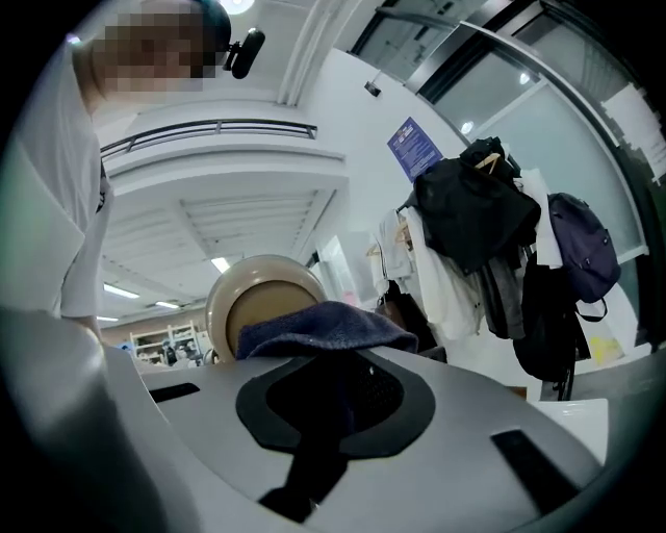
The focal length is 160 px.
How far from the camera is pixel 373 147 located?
123.7 centimetres

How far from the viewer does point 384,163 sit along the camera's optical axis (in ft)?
3.87

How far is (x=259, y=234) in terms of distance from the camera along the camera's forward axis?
2688 mm

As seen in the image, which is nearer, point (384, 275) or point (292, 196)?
point (384, 275)

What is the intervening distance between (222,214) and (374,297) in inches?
87.64

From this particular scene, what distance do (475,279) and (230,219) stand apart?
2.78 m

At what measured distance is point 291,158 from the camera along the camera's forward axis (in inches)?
55.31

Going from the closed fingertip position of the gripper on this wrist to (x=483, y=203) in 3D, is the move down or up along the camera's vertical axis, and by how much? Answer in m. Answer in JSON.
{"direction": "up", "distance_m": 0.267}

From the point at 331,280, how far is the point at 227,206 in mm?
1686

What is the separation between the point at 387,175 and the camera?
1187 mm

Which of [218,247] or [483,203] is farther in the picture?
[218,247]

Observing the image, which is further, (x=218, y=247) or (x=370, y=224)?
(x=218, y=247)

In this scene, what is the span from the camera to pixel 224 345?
90 mm

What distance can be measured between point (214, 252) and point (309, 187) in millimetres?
2234

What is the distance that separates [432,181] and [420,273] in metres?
0.43

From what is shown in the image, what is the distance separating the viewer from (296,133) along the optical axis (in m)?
1.85

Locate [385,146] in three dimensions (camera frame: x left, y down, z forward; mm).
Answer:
(-374, -1010, 1120)

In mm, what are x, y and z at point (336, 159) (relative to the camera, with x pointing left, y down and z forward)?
(56, -1257, 1665)

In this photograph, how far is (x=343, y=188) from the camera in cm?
176.4

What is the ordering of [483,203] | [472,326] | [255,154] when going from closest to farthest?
[483,203] → [472,326] → [255,154]

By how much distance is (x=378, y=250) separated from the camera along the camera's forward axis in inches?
41.10

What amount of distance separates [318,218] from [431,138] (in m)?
1.90

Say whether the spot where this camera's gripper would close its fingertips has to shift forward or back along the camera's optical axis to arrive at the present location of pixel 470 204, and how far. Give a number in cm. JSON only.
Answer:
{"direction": "forward", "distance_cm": 34.1}

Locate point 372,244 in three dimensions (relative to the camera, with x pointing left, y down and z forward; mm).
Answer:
(-223, -155, 1122)

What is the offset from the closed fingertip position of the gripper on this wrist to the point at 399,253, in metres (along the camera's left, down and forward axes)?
(-0.349, -0.124, 0.794)

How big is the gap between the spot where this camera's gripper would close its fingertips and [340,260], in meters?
1.33

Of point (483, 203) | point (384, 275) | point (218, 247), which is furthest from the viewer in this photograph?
point (218, 247)
